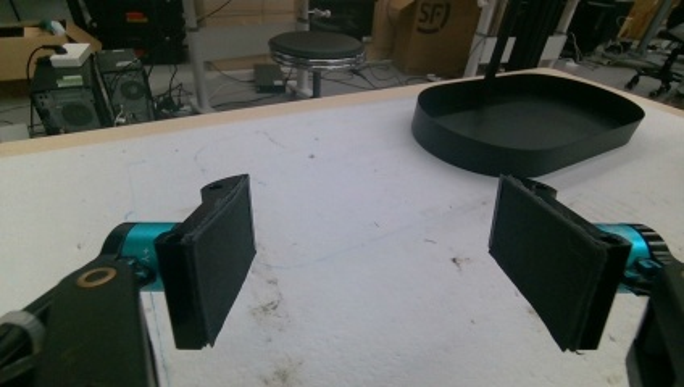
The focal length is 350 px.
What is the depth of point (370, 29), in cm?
267.5
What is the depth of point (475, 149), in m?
0.305
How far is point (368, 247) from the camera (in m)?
0.231
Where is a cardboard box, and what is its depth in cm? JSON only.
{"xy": [25, 36], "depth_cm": 178.0}
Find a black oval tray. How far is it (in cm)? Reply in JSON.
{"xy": [526, 124], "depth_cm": 41.7}
